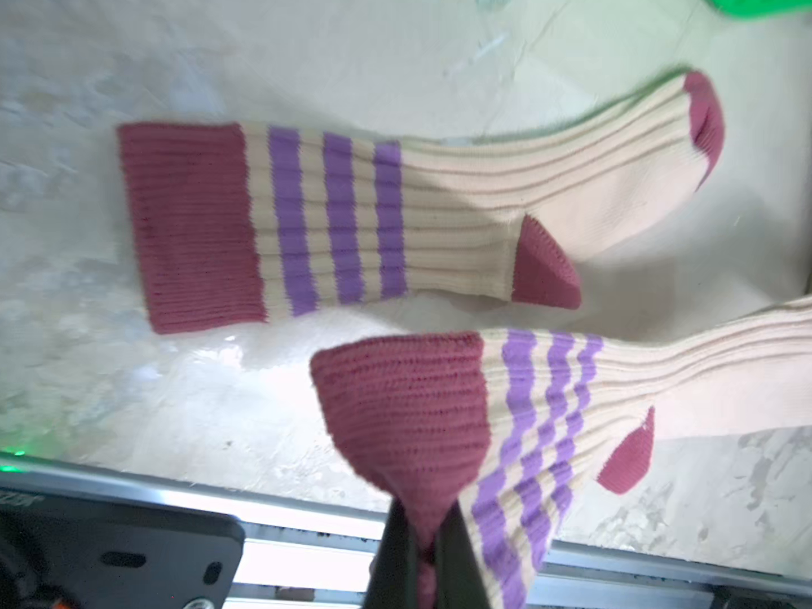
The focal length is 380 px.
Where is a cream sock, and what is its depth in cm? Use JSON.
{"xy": [283, 221], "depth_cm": 15.8}
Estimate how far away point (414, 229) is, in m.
0.182
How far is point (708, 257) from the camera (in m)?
0.258
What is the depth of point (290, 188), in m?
0.157
